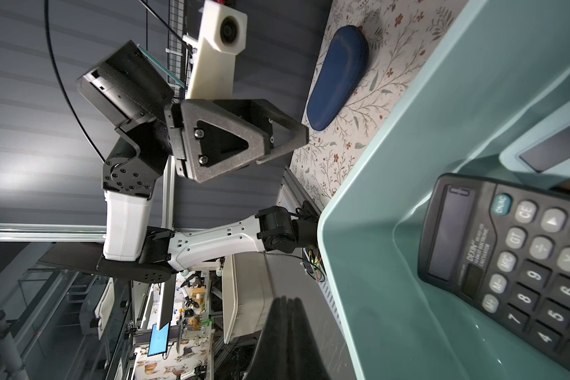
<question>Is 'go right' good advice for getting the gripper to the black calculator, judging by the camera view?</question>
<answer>yes</answer>
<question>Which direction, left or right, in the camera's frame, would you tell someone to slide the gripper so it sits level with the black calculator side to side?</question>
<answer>right</answer>
